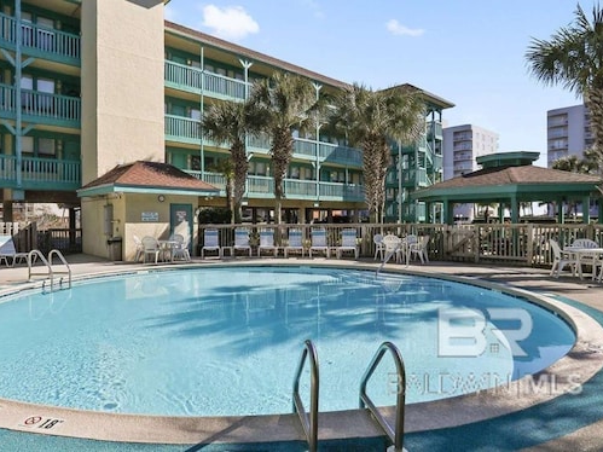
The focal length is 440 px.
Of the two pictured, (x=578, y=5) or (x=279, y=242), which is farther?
(x=279, y=242)

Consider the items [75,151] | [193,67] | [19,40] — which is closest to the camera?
[19,40]

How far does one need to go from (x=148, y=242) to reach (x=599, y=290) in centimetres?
1362

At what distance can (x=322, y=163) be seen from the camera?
103 feet

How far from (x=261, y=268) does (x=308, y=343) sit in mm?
12791

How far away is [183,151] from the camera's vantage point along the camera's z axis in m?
24.8

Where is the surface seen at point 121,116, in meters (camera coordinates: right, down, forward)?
(-7.88, -4.79, 18.91)

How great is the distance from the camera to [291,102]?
63.2 ft

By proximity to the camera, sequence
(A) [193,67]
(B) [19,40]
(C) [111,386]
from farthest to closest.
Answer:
1. (A) [193,67]
2. (B) [19,40]
3. (C) [111,386]

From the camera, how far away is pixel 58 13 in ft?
66.4

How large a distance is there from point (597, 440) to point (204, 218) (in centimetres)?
2107

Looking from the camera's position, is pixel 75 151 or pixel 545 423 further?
pixel 75 151

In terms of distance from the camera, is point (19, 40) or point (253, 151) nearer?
point (19, 40)

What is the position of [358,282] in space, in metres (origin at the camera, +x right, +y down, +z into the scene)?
(1.63, 1.64, 13.10)

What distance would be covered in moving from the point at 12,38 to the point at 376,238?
16988 mm

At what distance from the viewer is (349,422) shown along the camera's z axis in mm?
3587

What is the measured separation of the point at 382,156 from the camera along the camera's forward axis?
21.2m

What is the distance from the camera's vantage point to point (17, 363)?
5.88 m

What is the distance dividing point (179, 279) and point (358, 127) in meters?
11.6

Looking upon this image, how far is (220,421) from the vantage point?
3.58 m

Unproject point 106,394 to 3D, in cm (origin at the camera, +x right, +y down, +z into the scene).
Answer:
(-223, 193, 495)

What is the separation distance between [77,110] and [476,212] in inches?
2043

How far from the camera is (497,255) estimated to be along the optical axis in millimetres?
15806
